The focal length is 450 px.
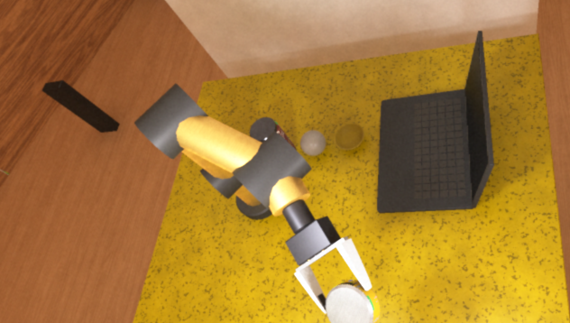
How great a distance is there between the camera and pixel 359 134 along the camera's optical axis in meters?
1.161

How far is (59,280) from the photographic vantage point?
2.619 meters

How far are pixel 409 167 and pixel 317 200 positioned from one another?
0.239m

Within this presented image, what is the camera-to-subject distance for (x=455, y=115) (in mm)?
1064

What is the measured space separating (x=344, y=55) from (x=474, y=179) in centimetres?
70.3

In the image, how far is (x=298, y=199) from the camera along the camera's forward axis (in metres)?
0.753

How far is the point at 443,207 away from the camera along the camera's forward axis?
3.181 feet

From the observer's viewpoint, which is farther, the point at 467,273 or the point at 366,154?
the point at 366,154

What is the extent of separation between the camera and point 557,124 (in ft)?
6.119

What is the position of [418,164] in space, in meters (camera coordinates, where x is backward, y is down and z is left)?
(-1.042, 0.007, -0.316)

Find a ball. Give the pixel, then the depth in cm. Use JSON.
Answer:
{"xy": [313, 143], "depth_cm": 114.0}

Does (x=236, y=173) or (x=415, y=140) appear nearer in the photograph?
(x=236, y=173)

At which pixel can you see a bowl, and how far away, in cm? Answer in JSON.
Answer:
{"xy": [349, 136], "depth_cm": 117.2}

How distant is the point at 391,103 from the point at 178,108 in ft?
1.941

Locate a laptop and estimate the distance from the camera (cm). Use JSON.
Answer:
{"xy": [436, 146], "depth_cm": 104.7}

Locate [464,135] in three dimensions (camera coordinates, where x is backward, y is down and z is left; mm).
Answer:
(-1031, -60, -420)

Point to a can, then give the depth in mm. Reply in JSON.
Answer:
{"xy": [352, 309], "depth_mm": 691}

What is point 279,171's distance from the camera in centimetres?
74.0

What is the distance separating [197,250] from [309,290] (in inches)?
21.22

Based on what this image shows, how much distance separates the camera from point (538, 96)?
1.015m

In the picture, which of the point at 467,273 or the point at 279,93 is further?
the point at 279,93
